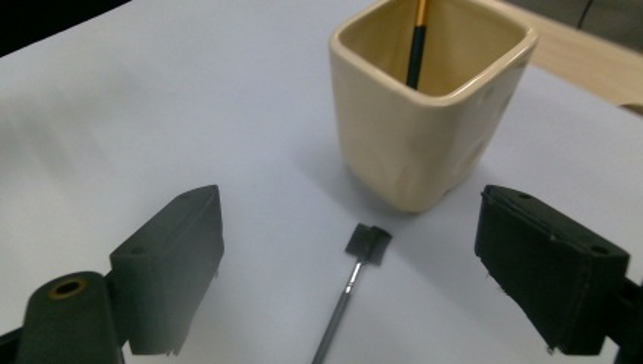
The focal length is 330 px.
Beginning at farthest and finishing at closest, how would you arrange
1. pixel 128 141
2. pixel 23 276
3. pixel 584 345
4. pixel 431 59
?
pixel 128 141
pixel 23 276
pixel 431 59
pixel 584 345

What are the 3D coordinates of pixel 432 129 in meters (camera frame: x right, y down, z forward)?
(0.051, -0.024, 0.151)

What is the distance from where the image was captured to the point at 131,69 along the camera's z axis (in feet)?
1.193

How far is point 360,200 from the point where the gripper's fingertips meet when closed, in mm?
132

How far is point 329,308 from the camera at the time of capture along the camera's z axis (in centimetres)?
20.5

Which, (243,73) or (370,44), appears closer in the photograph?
(370,44)

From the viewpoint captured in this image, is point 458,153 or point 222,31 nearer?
point 458,153

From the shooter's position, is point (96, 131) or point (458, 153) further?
point (96, 131)

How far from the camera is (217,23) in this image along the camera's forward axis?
392mm

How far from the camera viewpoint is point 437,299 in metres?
0.200

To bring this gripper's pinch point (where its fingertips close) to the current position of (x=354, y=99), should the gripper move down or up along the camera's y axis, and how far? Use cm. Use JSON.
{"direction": "up", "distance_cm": 5.1}

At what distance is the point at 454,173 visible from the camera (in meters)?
0.200

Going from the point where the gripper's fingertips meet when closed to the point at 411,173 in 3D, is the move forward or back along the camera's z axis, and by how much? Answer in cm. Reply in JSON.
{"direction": "forward", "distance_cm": 7.2}

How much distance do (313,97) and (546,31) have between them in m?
0.263

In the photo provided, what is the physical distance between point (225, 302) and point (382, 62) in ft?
0.613

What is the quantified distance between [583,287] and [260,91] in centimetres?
29.7

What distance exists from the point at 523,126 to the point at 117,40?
1.482ft

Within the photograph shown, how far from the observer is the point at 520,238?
81mm

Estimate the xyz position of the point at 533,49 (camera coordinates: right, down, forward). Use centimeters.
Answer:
(10.1, -6.3, 15.6)

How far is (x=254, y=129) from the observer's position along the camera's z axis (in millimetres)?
293

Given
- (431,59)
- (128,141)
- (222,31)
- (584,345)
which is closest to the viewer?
(584,345)

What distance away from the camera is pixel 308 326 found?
0.201 m

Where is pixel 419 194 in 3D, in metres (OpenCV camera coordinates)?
(0.061, 0.009, 0.205)

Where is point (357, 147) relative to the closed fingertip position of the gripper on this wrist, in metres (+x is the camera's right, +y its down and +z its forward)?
(0.014, -0.028, 0.100)

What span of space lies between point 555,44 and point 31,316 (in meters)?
0.433

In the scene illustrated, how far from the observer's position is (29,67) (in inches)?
15.35

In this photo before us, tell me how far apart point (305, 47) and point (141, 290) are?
0.327 meters
